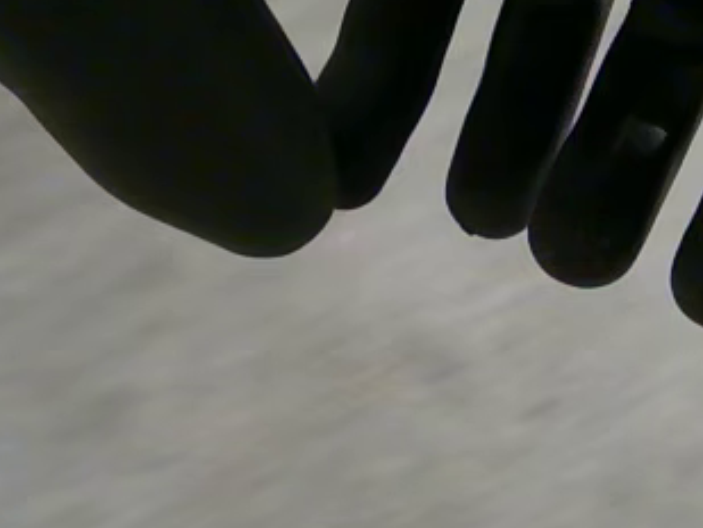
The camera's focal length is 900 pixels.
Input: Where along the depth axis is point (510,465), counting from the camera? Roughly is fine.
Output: 548 millimeters
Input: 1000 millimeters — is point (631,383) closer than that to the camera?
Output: yes
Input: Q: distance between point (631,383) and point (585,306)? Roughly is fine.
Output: 60 millimeters
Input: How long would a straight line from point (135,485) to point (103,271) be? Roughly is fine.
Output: 131 millimeters
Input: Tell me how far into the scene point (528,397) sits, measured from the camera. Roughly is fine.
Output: 566 millimeters
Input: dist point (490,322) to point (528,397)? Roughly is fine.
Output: 55 millimeters
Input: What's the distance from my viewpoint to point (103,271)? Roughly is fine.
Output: 563 millimeters
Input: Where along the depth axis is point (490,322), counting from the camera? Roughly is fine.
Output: 581 millimeters
